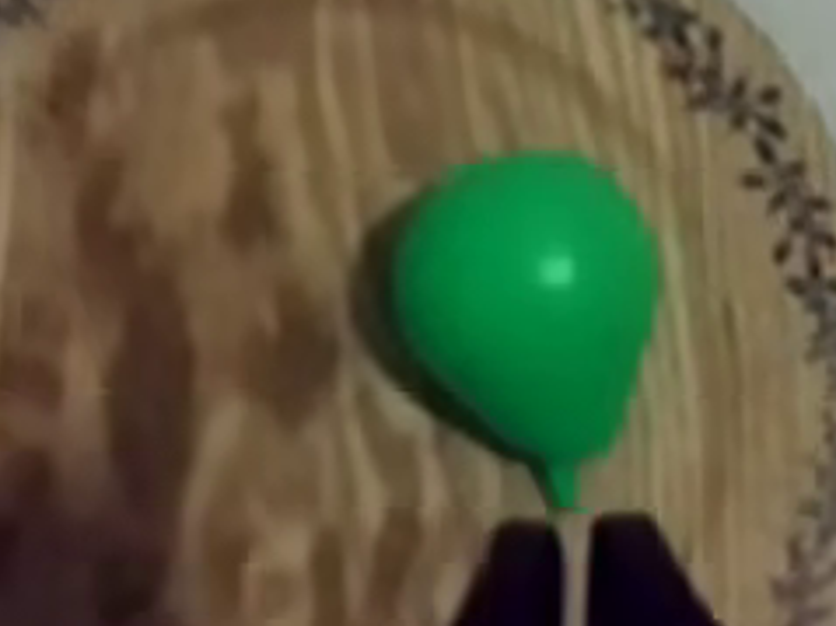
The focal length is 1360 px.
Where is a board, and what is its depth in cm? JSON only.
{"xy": [141, 271], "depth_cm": 35.7}
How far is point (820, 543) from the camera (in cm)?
37.0
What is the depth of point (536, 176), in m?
0.334
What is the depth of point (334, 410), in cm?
35.9
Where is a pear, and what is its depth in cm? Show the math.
Pixel: (526, 299)
Opposite edges: (420, 193), (639, 390)
Size in pixels = √((639 - 420)² + (390 - 193)²) = 295 px
True size ≈ 7.5 cm
Distance from the camera = focal length · true size / size in pixels = 1360 · 7.5 / 295 = 34.6 cm
